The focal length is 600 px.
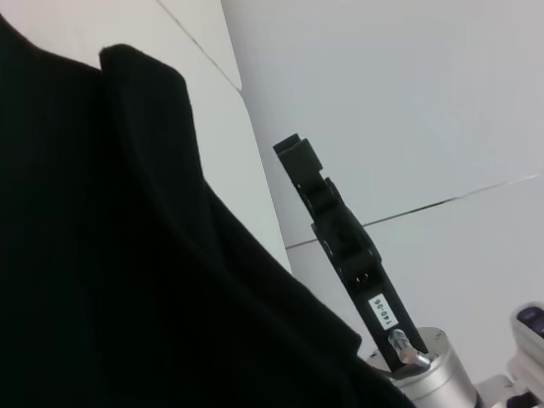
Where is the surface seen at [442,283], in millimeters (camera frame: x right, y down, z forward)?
(193, 90, 684)

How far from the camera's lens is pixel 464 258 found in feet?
2.233

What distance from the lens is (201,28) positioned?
619 millimetres

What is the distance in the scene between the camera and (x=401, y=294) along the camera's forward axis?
693mm

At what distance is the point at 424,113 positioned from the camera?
0.701 metres

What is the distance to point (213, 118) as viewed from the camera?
1.839ft

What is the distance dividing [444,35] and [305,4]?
171mm

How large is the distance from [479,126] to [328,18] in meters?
0.221

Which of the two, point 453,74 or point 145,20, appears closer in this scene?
point 145,20

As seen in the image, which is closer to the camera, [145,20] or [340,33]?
[145,20]

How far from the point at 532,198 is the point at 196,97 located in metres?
0.391

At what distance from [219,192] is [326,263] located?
24.9cm

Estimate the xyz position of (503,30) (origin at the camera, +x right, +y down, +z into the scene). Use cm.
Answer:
(26.0, -19.6, 68.8)

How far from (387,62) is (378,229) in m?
0.197

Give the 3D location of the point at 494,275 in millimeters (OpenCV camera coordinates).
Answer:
(248, 80, 673)

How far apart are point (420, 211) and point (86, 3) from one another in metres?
0.455

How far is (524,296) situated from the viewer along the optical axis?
66.4cm

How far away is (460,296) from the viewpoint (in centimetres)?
67.9

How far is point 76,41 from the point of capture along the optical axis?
33.2cm

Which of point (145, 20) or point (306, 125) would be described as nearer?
point (145, 20)

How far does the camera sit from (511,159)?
677 mm
